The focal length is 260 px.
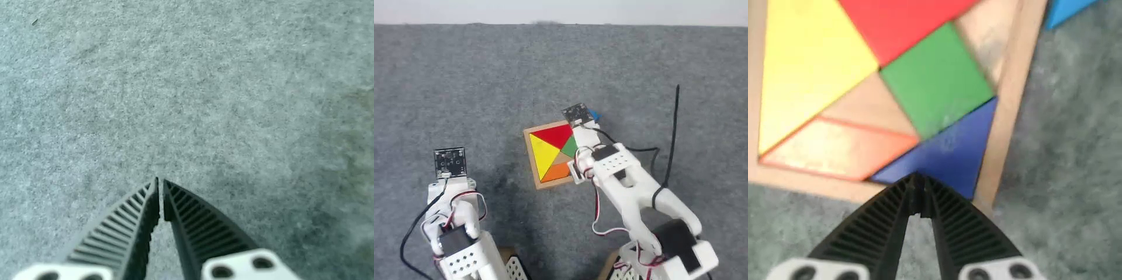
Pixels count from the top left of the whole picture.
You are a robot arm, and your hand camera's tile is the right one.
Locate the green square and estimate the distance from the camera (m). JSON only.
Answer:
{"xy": [935, 78], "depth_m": 0.113}

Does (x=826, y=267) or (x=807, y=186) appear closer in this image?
(x=826, y=267)

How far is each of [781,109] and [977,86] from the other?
87mm

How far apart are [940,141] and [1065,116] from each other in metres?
0.06

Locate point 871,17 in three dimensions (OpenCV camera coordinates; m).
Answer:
(-0.025, -0.049, 0.110)

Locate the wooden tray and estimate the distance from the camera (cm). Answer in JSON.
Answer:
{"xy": [1009, 104], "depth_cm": 11.4}

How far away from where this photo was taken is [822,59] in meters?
0.11

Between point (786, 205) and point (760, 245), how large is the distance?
29mm

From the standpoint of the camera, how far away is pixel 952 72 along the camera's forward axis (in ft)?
0.37

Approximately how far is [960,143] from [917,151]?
0.065 feet

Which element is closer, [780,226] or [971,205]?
[971,205]

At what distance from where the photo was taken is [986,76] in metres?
0.12

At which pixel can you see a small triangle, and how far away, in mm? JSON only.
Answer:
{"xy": [1064, 8], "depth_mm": 107}

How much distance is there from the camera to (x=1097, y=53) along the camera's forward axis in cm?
11.8

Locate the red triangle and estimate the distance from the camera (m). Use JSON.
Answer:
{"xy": [899, 20], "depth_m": 0.110}

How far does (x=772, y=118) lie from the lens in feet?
0.39

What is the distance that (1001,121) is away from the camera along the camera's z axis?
115 mm

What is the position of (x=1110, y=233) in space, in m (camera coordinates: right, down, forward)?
(0.089, 0.049, 0.132)

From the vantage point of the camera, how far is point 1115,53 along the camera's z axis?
0.385ft

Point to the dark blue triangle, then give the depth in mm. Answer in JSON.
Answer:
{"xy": [950, 155], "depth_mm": 120}

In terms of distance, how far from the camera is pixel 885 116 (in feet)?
0.40

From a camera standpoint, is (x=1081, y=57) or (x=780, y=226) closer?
(x=1081, y=57)

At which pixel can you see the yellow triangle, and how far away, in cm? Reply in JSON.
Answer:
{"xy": [813, 59], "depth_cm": 11.3}
